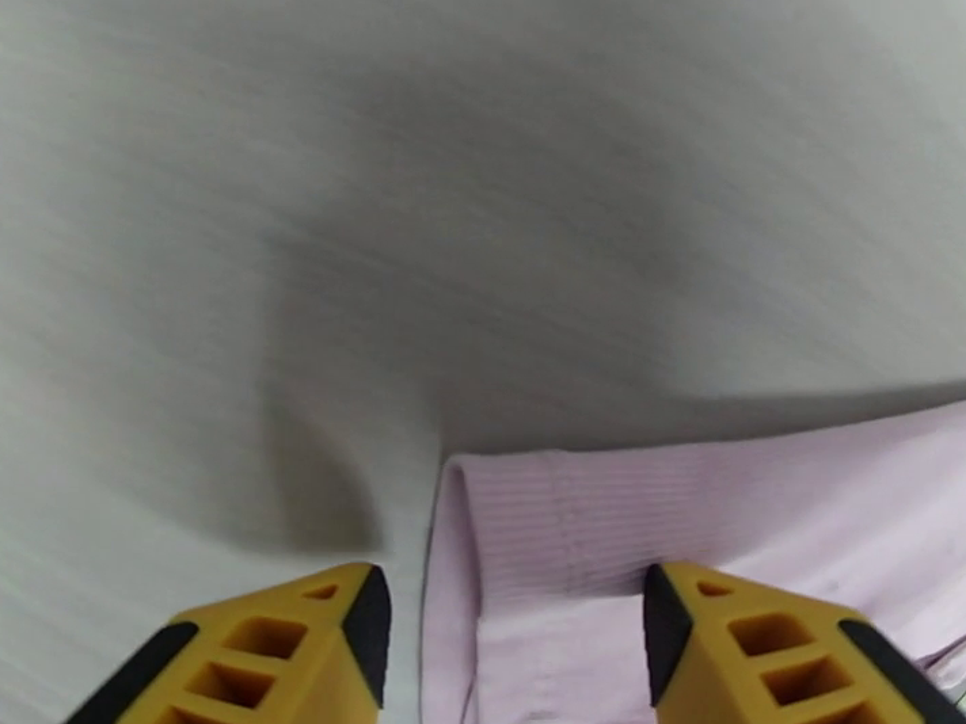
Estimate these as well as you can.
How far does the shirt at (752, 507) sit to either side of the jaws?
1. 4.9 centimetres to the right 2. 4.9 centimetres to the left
1
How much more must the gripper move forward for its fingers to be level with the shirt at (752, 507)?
1.7 centimetres
